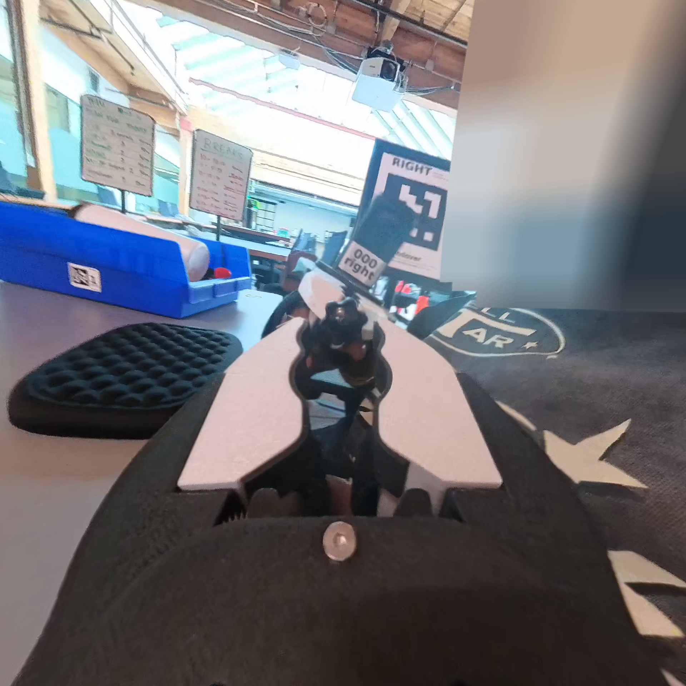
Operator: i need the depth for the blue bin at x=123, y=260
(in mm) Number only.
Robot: 369
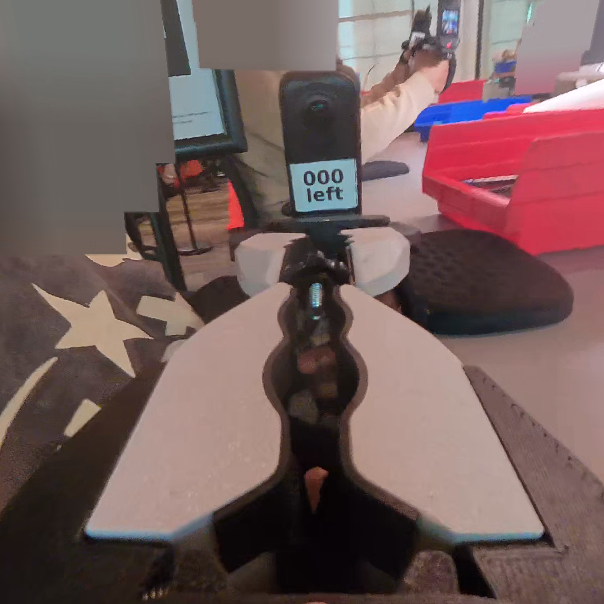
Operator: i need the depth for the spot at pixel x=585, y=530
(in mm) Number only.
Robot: 62
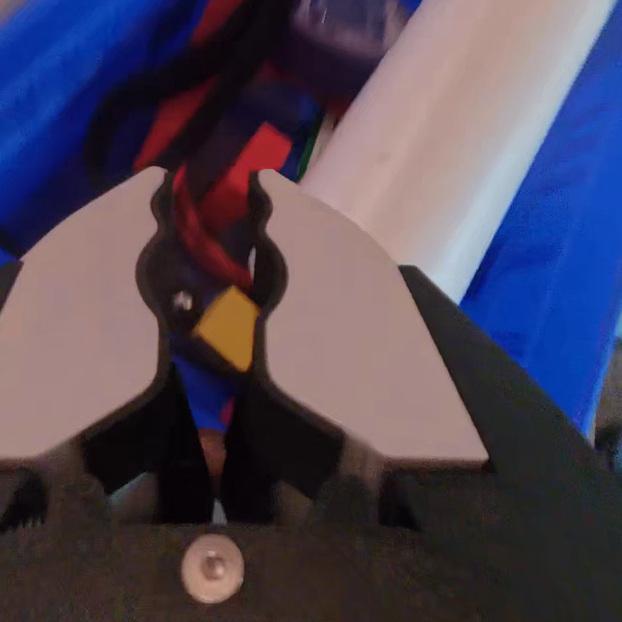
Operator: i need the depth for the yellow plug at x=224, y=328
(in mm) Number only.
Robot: 216
